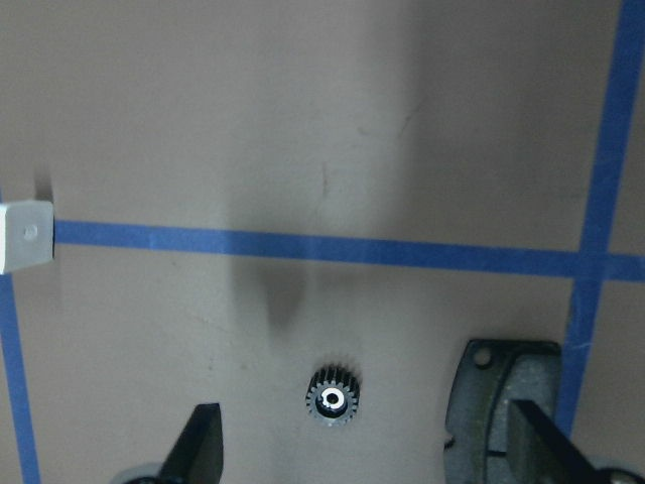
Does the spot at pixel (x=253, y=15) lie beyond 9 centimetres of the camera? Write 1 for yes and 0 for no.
1
